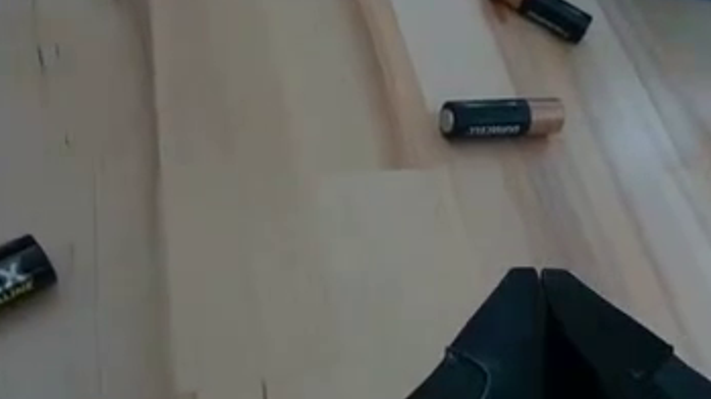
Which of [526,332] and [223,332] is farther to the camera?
[223,332]

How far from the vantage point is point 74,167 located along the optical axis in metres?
0.204

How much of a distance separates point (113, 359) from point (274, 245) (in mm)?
51

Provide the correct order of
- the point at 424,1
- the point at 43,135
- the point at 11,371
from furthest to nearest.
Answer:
the point at 424,1 → the point at 43,135 → the point at 11,371

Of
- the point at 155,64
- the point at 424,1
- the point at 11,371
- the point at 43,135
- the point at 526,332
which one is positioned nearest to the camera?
the point at 526,332

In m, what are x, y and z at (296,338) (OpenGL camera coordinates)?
(-0.015, -0.038, -0.188)

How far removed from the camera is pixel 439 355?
0.194m

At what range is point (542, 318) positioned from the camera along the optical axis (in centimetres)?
8.2

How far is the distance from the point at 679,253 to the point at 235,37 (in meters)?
0.183

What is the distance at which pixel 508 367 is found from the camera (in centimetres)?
6.9

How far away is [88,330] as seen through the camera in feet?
0.589

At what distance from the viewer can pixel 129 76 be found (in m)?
0.226

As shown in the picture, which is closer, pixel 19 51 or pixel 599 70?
pixel 19 51

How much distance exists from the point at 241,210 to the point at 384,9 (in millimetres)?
115

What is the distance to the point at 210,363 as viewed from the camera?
0.181m

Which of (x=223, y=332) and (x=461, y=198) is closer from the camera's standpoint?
(x=223, y=332)

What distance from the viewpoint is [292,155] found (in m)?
0.223

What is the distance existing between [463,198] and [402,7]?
9.6 cm

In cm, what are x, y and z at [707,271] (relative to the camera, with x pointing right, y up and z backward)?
(13.4, -2.8, -23.4)

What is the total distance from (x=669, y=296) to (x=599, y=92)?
98 mm

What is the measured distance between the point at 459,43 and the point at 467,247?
0.099 m

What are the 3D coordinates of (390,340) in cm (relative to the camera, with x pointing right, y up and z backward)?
(1.1, -4.1, -19.4)

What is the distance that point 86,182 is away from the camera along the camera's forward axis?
7.97 inches
